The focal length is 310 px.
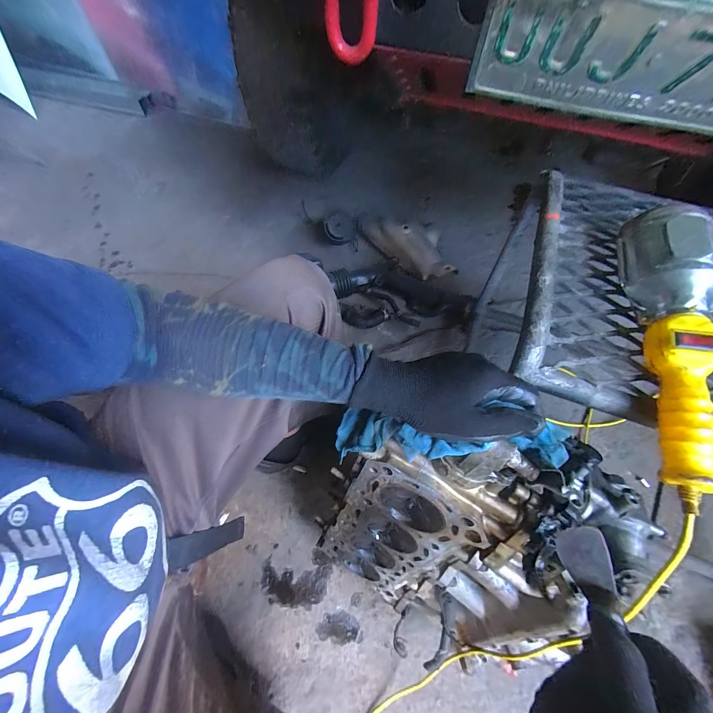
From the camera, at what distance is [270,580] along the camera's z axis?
616 mm

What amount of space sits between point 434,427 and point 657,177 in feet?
3.372

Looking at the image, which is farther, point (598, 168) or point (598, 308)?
point (598, 168)

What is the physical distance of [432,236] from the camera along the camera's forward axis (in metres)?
1.077

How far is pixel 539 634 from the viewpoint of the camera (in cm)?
35.5

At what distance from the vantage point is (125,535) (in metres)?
0.274

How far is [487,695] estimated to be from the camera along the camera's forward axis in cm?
54.1

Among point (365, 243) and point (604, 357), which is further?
point (365, 243)

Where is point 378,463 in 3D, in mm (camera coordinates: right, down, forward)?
(24, 117, 339)

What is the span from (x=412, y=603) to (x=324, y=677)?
0.705 feet

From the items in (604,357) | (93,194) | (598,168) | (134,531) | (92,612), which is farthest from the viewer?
(93,194)

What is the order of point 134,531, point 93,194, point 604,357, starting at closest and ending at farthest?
1. point 134,531
2. point 604,357
3. point 93,194

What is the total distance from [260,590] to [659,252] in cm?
80.5

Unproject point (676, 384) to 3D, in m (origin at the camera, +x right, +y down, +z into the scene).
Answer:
(0.288, 0.025, 0.279)

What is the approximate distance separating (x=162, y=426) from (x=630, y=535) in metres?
0.613

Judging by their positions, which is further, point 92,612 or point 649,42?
point 649,42

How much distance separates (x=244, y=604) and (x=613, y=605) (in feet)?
2.016

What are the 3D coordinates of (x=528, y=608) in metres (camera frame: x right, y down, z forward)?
(0.205, 0.302, 0.370)

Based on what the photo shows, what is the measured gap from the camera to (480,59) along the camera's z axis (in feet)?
1.328

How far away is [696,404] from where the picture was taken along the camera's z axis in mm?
264

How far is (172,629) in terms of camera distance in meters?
0.332

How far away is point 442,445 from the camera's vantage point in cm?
28.0

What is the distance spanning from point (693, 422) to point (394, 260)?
34.77 inches
